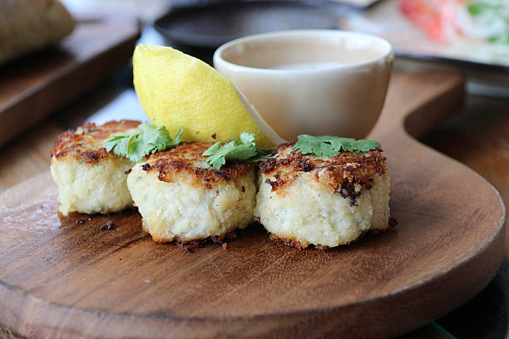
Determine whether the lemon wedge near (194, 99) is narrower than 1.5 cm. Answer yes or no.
no
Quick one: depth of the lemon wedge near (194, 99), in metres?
0.348 m
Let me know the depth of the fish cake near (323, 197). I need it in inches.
12.4 in
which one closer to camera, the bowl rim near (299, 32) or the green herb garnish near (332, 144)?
the green herb garnish
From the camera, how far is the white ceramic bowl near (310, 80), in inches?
14.6 in
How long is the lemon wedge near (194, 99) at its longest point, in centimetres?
7.1 cm
